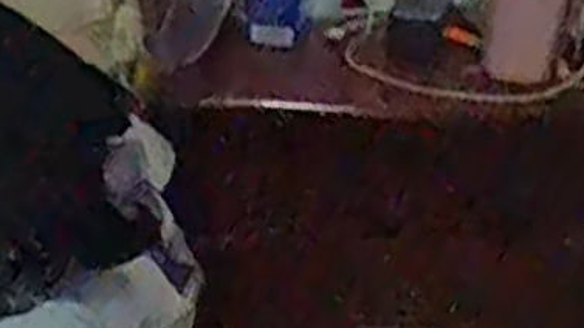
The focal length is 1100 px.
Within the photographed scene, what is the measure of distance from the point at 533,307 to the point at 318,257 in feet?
0.69

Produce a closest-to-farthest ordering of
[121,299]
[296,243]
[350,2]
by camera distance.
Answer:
[121,299] < [296,243] < [350,2]

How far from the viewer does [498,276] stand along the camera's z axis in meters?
0.99

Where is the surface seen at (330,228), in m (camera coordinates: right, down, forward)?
(0.036, 0.061, 1.045)

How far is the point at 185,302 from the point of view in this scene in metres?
0.93

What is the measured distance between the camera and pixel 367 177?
993 mm

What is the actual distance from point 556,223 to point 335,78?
25.6cm

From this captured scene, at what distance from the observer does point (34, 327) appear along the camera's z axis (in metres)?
0.76

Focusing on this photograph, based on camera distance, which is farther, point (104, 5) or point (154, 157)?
point (104, 5)

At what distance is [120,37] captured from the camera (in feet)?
3.56

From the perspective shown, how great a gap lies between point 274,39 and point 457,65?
0.664 ft

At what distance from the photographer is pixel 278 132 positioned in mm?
1018

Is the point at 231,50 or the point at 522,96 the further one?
the point at 231,50

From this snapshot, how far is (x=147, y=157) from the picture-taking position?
96.2 centimetres

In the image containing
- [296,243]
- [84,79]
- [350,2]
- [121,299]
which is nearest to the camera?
[121,299]

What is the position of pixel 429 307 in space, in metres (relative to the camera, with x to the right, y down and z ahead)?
(0.127, 0.132, 1.031)

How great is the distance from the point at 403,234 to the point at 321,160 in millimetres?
100

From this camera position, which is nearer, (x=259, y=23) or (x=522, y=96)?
(x=522, y=96)

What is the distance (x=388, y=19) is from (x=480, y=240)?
31.0 cm

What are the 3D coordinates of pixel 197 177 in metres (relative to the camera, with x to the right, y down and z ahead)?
(-0.094, 0.013, 1.091)

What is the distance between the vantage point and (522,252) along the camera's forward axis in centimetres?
98.3

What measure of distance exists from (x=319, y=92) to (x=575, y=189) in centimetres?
26.4

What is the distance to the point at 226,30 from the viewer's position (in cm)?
110.4
